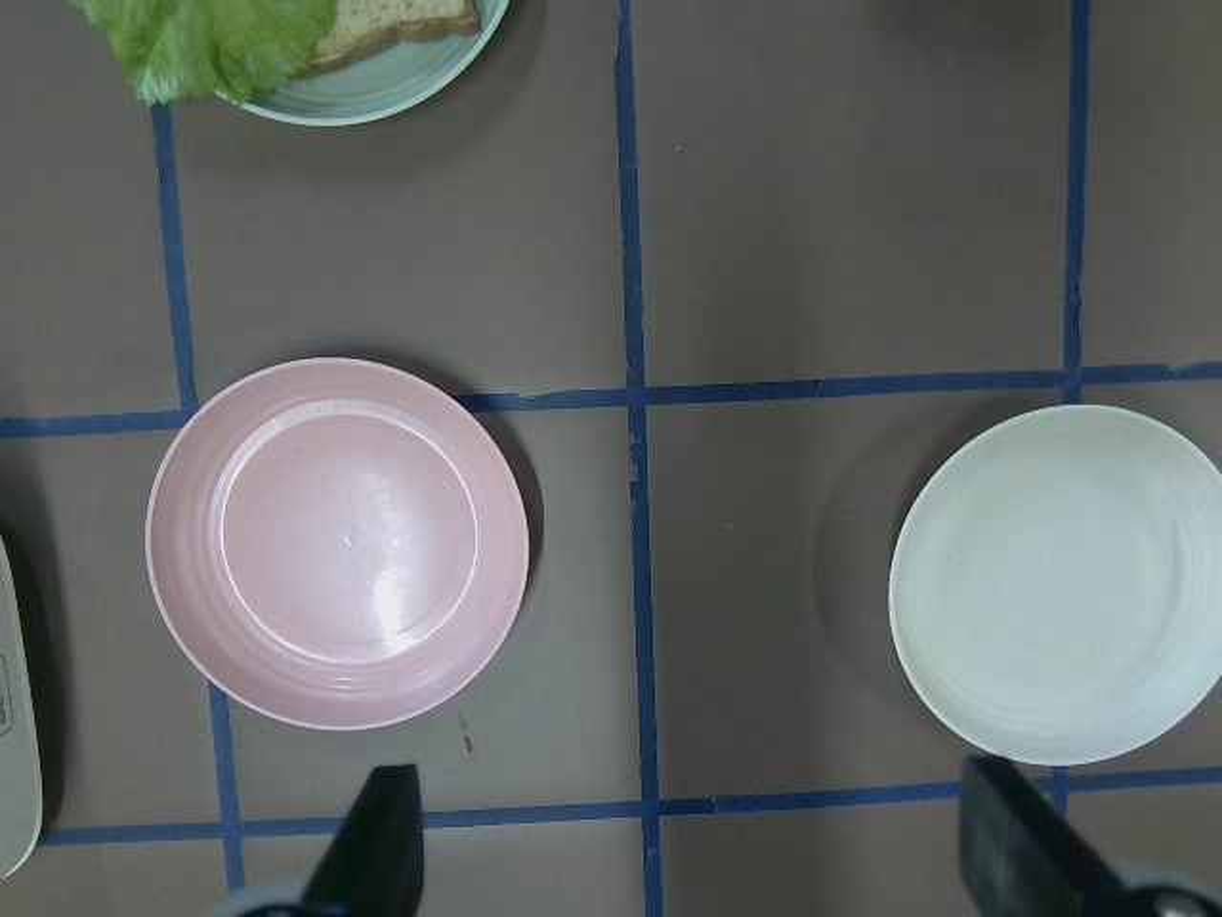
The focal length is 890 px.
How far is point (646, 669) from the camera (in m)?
0.512
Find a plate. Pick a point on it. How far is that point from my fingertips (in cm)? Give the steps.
Where the fingertips would meet: pixel (684, 779), depth ≈ 16.0 cm
Plate: pixel (337, 543), depth ≈ 49.6 cm
Ahead = object depth - fingertip depth = 49.6 - 16.0 = 33.6 cm
Right of the fingertips ≈ -16.9 cm
Down from the fingertips ≈ -1.2 cm
Straight-line distance = sqrt(ahead^2 + right^2 + down^2) = sqrt(33.6^2 + (-16.9)^2 + (-1.2)^2) = 37.6 cm
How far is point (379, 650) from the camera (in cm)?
50.3
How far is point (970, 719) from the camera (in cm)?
50.4
